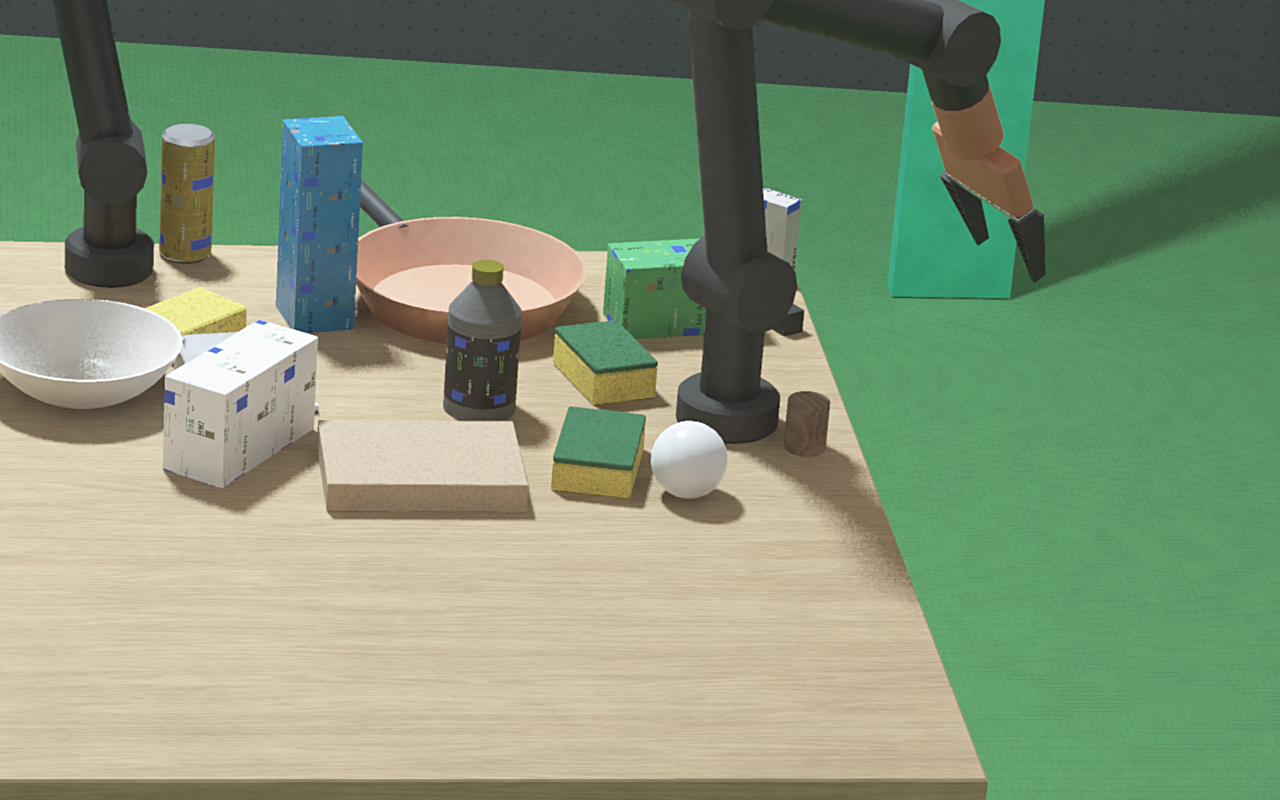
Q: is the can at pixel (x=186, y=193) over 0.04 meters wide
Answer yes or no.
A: yes
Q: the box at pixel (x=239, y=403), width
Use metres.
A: 0.11 meters
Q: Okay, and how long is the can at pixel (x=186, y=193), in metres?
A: 0.14 meters
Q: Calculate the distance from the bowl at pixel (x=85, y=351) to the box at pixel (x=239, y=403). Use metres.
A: 0.29 meters
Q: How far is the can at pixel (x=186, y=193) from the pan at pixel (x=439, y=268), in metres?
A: 0.27 meters
